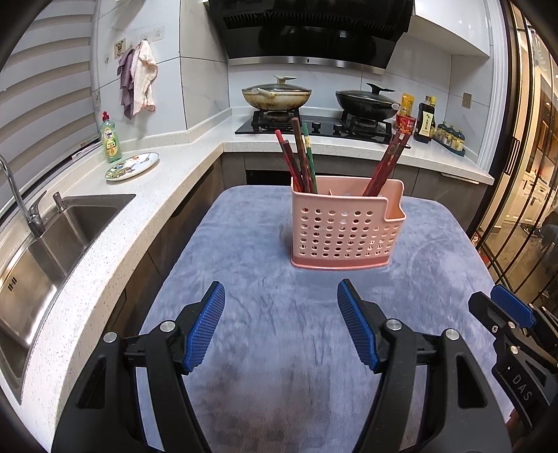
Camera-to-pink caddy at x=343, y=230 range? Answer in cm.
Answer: ~30.9 cm
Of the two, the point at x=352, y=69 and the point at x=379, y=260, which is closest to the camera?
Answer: the point at x=379, y=260
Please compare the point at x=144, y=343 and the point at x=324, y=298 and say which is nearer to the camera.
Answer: the point at x=144, y=343
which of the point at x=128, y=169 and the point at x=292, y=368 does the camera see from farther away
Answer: the point at x=128, y=169
